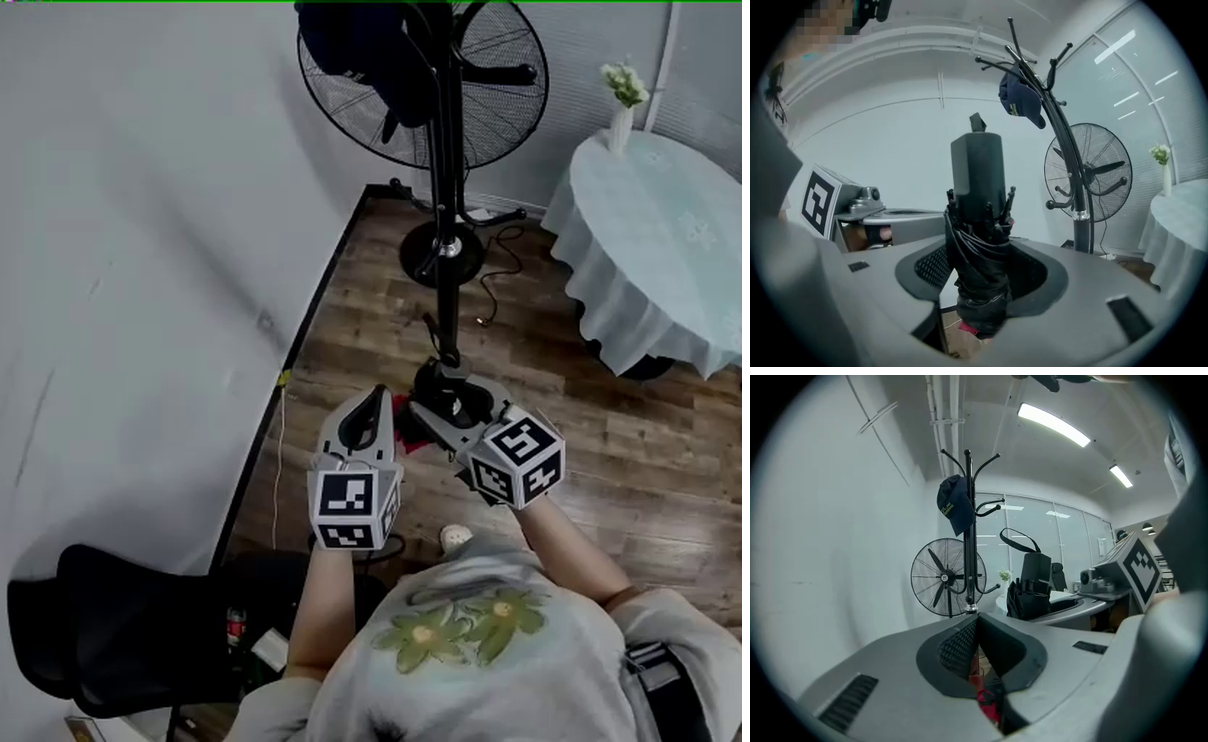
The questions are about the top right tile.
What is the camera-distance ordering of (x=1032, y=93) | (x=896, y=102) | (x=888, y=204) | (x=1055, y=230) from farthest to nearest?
1. (x=1055, y=230)
2. (x=896, y=102)
3. (x=888, y=204)
4. (x=1032, y=93)

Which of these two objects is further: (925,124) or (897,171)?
(925,124)

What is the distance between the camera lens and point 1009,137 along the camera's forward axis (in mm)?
1161

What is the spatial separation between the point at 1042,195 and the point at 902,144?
1.555m

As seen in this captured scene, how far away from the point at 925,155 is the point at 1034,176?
3.768 feet

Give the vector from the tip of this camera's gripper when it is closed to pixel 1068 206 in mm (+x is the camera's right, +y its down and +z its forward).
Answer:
(236, 11, 124)

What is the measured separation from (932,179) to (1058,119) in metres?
0.896

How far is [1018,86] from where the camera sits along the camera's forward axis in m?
0.268

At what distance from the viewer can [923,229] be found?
10.9 centimetres

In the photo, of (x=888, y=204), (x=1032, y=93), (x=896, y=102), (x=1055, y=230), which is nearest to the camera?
(x=1032, y=93)

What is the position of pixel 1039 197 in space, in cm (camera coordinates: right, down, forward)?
(68.9, 17.8, 114.9)

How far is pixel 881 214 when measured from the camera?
0.101 metres

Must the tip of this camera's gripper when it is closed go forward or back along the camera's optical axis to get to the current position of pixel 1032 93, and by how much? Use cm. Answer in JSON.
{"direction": "forward", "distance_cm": 13.6}

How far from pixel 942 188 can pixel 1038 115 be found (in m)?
0.821

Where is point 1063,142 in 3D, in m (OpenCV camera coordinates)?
(0.244, -0.116, 0.256)

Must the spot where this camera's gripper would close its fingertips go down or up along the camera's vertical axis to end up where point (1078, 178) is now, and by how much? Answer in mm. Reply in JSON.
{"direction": "up", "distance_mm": 64}

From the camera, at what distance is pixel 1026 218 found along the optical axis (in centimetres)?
105.5

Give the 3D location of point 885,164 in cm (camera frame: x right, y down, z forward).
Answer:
(-82.5, -15.9, 75.3)

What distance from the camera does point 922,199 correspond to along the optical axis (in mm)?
817

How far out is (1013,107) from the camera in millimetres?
322

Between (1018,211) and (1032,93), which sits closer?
(1032,93)

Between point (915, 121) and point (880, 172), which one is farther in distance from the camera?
point (915, 121)

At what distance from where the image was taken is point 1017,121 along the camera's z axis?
1247mm

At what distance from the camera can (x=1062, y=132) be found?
25.3 cm

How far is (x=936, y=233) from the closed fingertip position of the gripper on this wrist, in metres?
0.049

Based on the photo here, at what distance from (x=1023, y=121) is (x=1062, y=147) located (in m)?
1.289

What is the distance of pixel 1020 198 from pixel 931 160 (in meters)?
0.937
